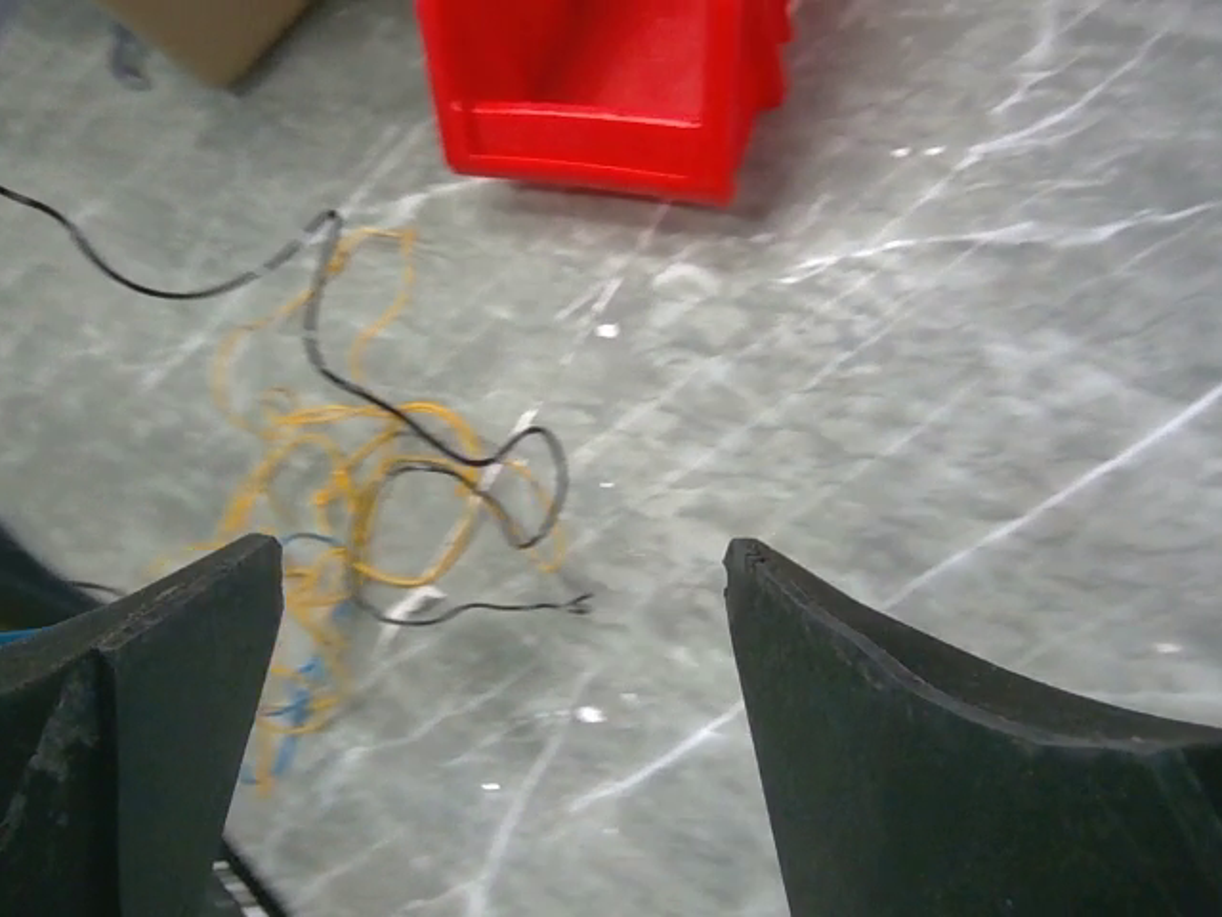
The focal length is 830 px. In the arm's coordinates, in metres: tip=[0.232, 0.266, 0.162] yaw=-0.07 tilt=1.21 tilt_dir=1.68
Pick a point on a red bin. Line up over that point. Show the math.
Red bin: at (625, 71)
Going straight down, the gripper lands at: (702, 630)
Error right in the picture ≈ -0.017 m
Error up in the picture ≈ 0.229 m
Picture right, in the arm's axes = (cos(yaw), sin(yaw)) = (cos(-0.07), sin(-0.07)) = (0.998, -0.070)
Picture up, in the arm's axes = (-sin(yaw), cos(yaw)) = (0.070, 0.998)
Move = error right × picture right + error up × picture up = -0.017 × (0.998, -0.070) + 0.229 × (0.070, 0.998) = (-0.001, 0.230) m
Target = tip + move = (0.232, 0.266) + (-0.001, 0.230) = (0.231, 0.496) m
Distance to move = √((-0.001)² + 0.230²) = 0.230 m
Already lined up (within 0.02 m)? 0.230 ≥ 0.02, so no
